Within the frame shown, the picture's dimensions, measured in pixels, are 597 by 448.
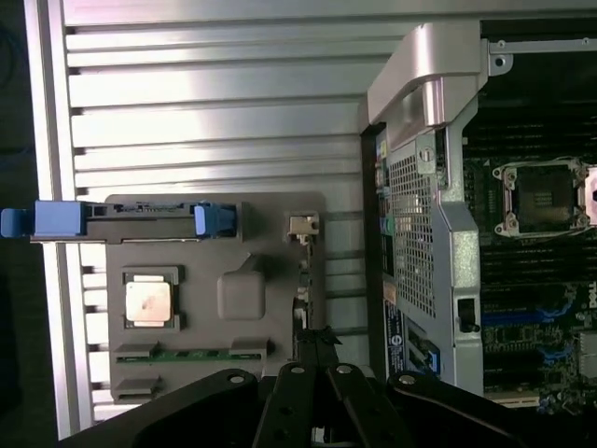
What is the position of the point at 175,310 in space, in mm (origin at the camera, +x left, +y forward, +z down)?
(119, 359, 80)

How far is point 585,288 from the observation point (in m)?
0.368

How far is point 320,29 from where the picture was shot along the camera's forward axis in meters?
0.372

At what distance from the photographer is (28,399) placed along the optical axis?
122.7 cm

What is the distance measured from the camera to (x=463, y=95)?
0.210 meters

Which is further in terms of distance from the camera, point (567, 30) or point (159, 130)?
point (159, 130)

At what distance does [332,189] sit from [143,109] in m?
0.209

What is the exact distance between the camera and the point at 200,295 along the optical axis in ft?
1.203

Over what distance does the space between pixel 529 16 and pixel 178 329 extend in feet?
1.569

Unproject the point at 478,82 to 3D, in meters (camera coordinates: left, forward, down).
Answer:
(-0.104, 0.210, -0.084)

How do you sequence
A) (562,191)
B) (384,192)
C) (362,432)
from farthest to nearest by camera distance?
(562,191)
(384,192)
(362,432)

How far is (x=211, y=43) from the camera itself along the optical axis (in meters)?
0.370

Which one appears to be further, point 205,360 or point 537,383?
point 537,383

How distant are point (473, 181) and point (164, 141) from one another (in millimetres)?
310

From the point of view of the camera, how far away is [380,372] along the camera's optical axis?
0.369 metres

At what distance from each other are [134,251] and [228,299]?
0.588 feet

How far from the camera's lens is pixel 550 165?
14.18 inches

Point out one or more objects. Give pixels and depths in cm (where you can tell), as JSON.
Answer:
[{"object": "gpu", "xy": [300, 281]}, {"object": "slatted tabletop", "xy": [205, 113], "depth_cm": 37.1}, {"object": "hard drive", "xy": [140, 217], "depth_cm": 21.7}, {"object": "open computer case", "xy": [439, 186], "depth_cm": 22.4}, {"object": "grey holder", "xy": [281, 209], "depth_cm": 36.9}, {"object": "processor chip", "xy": [149, 300], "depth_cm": 35.0}]
